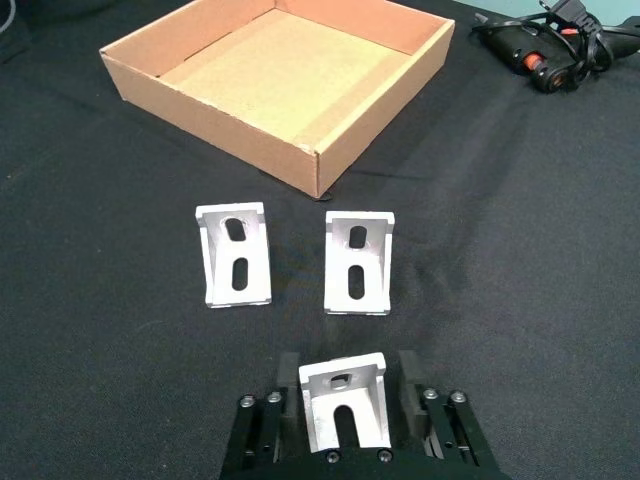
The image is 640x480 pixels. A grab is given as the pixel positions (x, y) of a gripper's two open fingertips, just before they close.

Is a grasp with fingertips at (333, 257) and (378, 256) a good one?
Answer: No

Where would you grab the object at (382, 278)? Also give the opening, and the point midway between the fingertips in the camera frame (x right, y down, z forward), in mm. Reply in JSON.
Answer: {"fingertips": [[288, 245], [429, 270]], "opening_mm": 81, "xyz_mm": [22, 10, 224]}

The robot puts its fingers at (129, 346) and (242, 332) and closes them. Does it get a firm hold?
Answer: No

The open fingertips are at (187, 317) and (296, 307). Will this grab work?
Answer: No

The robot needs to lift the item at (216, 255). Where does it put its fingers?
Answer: [[186, 269], [289, 261]]

